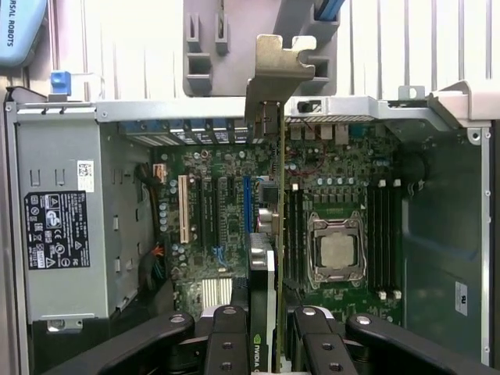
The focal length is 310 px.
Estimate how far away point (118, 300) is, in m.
0.281
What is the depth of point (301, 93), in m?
0.418
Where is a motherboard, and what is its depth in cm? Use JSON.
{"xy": [342, 262], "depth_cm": 40.4}
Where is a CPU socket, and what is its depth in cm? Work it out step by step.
Location: (336, 241)
Endpoints: (335, 219), (337, 280)
Size in the image = sqrt((337 - 335)**2 + (280 - 219)**2) = 61 px
Physical size ~ 8.1 cm
Depth = focal length * physical size / size in the image = 310 * 8.1 / 61 = 41.2 cm
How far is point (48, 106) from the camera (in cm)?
24.7
